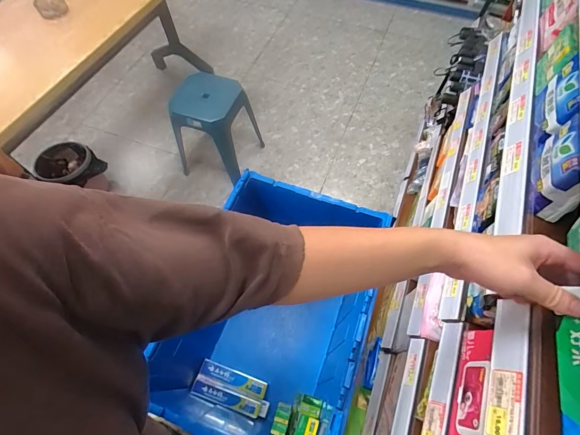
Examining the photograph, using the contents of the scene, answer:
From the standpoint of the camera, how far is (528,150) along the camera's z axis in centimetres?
52.6

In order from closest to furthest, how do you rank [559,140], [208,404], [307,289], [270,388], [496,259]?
[496,259], [307,289], [559,140], [208,404], [270,388]

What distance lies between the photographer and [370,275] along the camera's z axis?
36.9cm

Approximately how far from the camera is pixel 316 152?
6.835 feet

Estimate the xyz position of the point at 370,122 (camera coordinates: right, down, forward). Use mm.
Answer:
(570, -664, 2263)

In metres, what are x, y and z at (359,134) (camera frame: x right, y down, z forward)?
(0.471, -0.558, 2.171)

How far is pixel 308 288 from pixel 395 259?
103 mm

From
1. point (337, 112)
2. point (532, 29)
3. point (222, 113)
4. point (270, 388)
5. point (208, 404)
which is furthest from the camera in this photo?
point (337, 112)

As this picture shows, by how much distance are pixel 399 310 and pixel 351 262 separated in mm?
792

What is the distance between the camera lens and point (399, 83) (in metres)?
2.462

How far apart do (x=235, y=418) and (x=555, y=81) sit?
3.227 ft

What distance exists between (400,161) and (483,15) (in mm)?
842

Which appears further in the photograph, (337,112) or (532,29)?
(337,112)

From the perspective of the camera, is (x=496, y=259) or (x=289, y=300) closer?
(x=496, y=259)

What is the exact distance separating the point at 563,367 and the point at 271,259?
0.296 meters

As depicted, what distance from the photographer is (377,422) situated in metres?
0.888

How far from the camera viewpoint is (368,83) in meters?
2.475

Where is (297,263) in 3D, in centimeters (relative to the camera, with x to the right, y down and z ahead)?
(0.9, 4.9, 35.3)

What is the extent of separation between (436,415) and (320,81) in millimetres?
2400

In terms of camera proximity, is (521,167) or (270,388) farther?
(270,388)

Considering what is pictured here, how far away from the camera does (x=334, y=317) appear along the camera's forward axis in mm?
1043

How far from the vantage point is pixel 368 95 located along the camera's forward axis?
2.431 m

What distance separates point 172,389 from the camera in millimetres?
815
